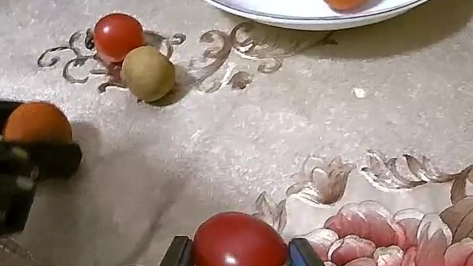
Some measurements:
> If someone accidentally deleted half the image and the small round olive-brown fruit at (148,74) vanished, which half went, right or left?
left
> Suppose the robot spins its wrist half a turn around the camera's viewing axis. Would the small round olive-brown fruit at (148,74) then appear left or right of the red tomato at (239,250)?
right
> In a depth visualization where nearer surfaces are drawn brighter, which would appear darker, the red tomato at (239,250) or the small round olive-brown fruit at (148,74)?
the small round olive-brown fruit
